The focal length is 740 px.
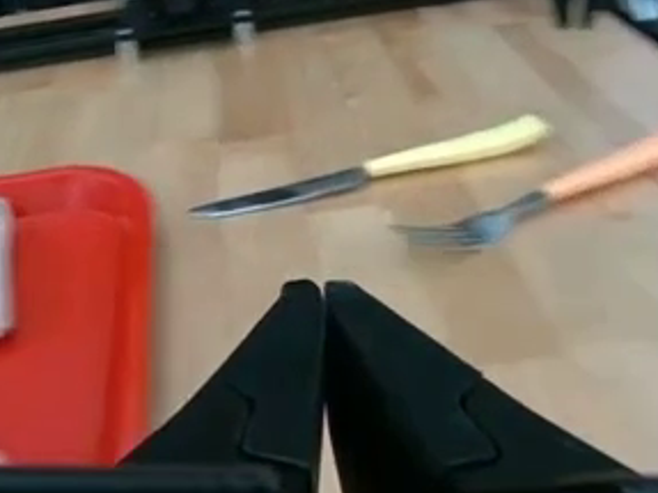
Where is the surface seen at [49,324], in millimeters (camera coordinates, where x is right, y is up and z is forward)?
(-139, -39, 358)

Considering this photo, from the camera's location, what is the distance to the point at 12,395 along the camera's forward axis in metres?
0.321

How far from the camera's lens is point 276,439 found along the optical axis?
6.3 cm

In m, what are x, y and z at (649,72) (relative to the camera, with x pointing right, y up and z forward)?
(0.219, 0.122, 0.537)

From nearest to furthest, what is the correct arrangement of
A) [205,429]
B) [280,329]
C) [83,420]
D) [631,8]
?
[205,429], [280,329], [83,420], [631,8]

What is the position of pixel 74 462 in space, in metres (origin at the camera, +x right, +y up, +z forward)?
(-0.101, -0.085, 0.289)

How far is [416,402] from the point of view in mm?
72

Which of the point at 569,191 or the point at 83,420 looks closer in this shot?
the point at 83,420

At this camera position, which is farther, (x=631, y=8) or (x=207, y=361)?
(x=631, y=8)

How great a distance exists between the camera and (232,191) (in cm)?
44.9

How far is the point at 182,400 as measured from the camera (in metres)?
0.316

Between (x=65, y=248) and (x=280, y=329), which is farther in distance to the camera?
(x=65, y=248)

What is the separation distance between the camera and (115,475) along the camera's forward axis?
0.035 meters

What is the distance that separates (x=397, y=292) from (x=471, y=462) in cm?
30.4

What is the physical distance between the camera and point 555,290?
0.361 metres

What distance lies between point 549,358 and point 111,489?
311 millimetres

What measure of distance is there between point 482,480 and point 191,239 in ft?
1.198

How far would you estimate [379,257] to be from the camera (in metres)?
0.387

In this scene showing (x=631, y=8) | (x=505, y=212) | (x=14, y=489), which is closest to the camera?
(x=14, y=489)

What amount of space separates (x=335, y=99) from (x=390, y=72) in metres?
0.060

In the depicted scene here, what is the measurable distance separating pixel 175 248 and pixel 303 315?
0.324 meters

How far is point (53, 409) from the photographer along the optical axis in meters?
0.313

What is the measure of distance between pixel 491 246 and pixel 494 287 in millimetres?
31
